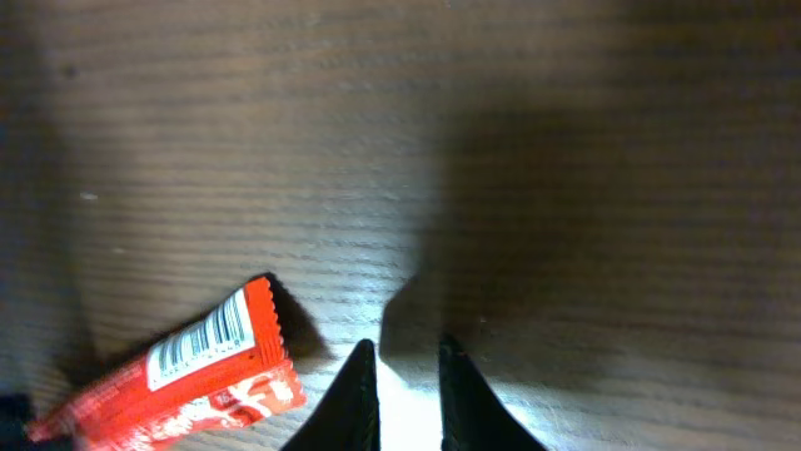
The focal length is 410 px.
depth reading for the red packet seen at 213,380:
10.4 cm.
shift to point the jaws at the red packet seen at 213,380:
Left 4.7 cm, down 0.9 cm.
